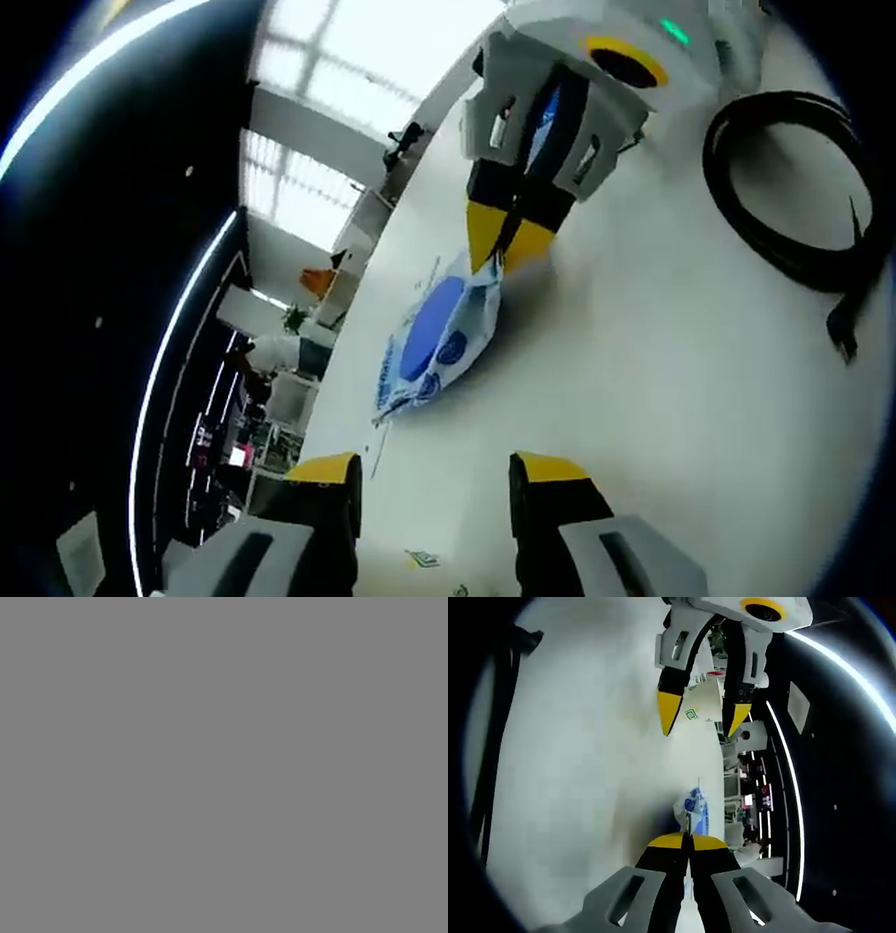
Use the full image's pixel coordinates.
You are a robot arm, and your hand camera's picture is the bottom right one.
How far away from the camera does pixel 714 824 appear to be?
1.678 ft

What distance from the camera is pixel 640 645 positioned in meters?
0.15

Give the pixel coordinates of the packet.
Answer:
[694, 810]

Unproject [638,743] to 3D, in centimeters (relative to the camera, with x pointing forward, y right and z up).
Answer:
(14.8, -5.1, 2.5)

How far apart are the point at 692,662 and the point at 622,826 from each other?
15.4 cm

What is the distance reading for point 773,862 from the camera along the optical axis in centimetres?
393.4

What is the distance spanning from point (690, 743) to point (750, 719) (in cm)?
544.7

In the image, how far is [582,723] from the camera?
0.08 m

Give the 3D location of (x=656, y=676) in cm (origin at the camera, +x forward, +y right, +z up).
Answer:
(19.1, -4.6, 13.7)

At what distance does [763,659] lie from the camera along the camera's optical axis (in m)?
0.11

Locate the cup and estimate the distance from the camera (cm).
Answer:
(701, 709), 20.0 cm

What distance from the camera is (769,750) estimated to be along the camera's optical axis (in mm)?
4686

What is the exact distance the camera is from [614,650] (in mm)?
103

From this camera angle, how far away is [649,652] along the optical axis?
0.17 meters

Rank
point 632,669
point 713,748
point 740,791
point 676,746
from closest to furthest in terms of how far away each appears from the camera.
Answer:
point 632,669 < point 676,746 < point 713,748 < point 740,791

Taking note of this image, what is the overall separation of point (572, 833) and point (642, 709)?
0.14 metres

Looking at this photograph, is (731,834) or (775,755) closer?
(731,834)

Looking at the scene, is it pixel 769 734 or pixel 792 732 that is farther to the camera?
pixel 769 734

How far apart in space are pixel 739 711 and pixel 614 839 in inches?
6.86
